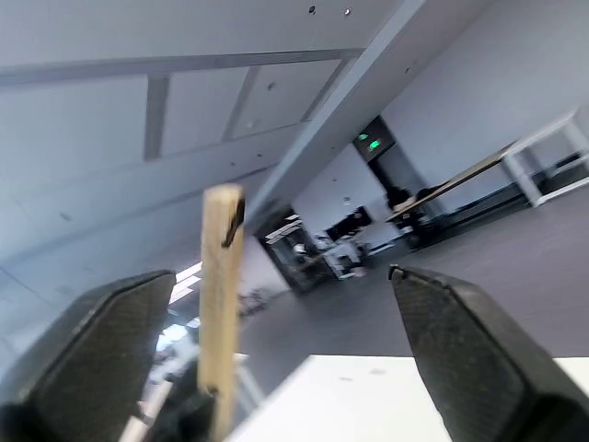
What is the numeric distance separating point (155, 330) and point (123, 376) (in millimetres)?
18

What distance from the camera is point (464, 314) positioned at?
0.203 ft

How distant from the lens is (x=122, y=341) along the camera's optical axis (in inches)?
2.63

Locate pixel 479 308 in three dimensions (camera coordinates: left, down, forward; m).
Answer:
(-0.042, 0.015, 0.062)

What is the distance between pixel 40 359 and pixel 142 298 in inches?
1.05

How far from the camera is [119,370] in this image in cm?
6.5

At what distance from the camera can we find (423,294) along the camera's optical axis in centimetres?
7.7

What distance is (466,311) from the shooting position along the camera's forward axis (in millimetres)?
62

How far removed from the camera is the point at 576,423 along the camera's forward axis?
4.2 centimetres

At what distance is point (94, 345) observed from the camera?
2.28 inches

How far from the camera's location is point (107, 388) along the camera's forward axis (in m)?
0.061

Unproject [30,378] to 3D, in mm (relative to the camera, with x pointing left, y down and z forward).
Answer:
(44, 23, 46)

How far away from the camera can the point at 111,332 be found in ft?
0.207

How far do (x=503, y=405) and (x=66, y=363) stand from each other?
0.081 meters

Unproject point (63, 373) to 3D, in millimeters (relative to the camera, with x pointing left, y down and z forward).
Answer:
(41, 24, 50)
